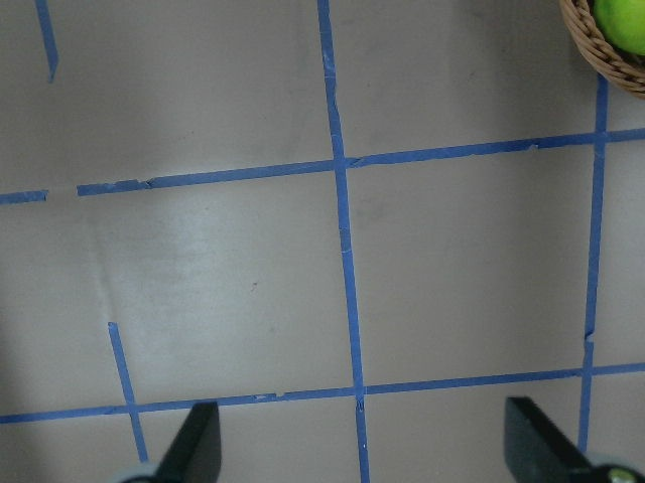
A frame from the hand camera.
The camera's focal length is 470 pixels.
Work out how far the green apple seen at <625, 19> is from the camera's viewpoint. Use a full sentence.
Answer:
The green apple seen at <625, 19> appears at a camera distance of 13.1 inches.
Work out how far the point at <607, 229> is from the camera's viewpoint. Use a full sentence.
Answer:
The point at <607, 229> appears at a camera distance of 17.4 inches.
Work out how far the point at <242, 299> is from the camera's viewpoint. Use a full sentence.
Answer:
The point at <242, 299> appears at a camera distance of 18.4 inches.
